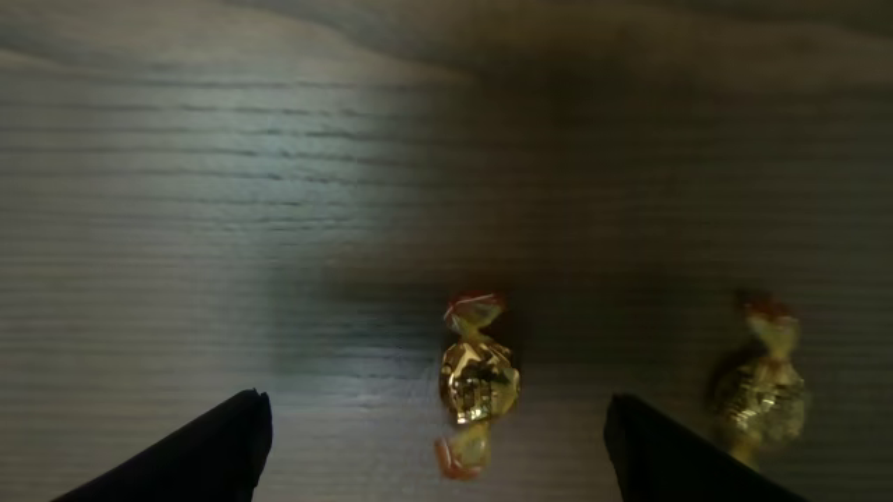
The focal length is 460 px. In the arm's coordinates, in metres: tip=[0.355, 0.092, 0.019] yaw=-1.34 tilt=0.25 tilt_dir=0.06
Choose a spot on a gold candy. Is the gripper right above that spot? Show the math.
Gold candy: at (479, 379)
Going straight down, the gripper lands at: (442, 344)
Error right in the picture ≈ 0.010 m
Error up in the picture ≈ -0.006 m
Picture right, in the arm's axes = (cos(yaw), sin(yaw)) = (cos(-1.34), sin(-1.34)) = (0.229, -0.973)
Picture up, in the arm's axes = (-sin(yaw), cos(yaw)) = (0.973, 0.229)
Move = error right · picture right + error up · picture up = 0.010 · (0.229, -0.973) + (-0.006) · (0.973, 0.229) = (-0.004, -0.011) m
Target = tip + move = (0.355, 0.092) + (-0.004, -0.011) = (0.351, 0.081) m
Length of the move = √((-0.004)² + (-0.011)²) = 0.012 m
Lined up (within 0.02 m)? 0.012 < 0.02, so yes
